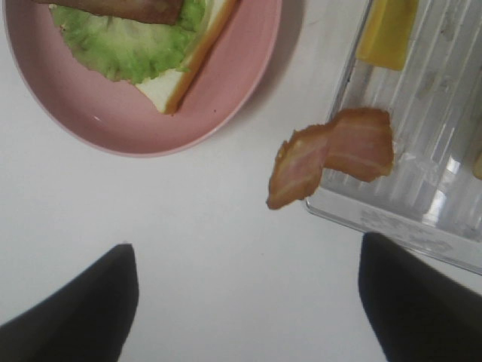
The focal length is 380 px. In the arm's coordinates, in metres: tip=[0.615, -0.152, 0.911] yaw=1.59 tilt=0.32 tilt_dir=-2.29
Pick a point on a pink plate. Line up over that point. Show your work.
Pink plate: at (109, 115)
Going straight down, the gripper lands at: (270, 211)
Gap right in the image ~ -0.139 m
Gap up in the image ~ 0.044 m
Image right, in the arm's axes = (cos(yaw), sin(yaw)) = (cos(1.59), sin(1.59)) = (-0.019, 1.000)
Image up, in the arm's axes = (-sin(yaw), cos(yaw)) = (-1.000, -0.019)
Move = gap right * image right + gap up * image up = -0.139 * (-0.019, 1.000) + 0.044 * (-1.000, -0.019) = (-0.041, -0.140) m
Target = tip + move = (0.615, -0.152) + (-0.041, -0.140) = (0.574, -0.292) m
Distance to move = sqrt((-0.041)**2 + (-0.140)**2) = 0.146 m
Lined up before moving (within 0.02 m)? 0.146 >= 0.02, so no
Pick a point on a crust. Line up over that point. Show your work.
Crust: at (209, 38)
Going straight down, the gripper lands at: (270, 211)
Gap right in the image ~ -0.055 m
Gap up in the image ~ 0.097 m
Image right, in the arm's axes = (cos(yaw), sin(yaw)) = (cos(1.59), sin(1.59)) = (-0.019, 1.000)
Image up, in the arm's axes = (-sin(yaw), cos(yaw)) = (-1.000, -0.019)
Move = gap right * image right + gap up * image up = -0.055 * (-0.019, 1.000) + 0.097 * (-1.000, -0.019) = (-0.096, -0.057) m
Target = tip + move = (0.615, -0.152) + (-0.096, -0.057) = (0.519, -0.209) m
Distance to move = sqrt((-0.096)**2 + (-0.057)**2) = 0.112 m
Lined up before moving (within 0.02 m)? 0.112 >= 0.02, so no
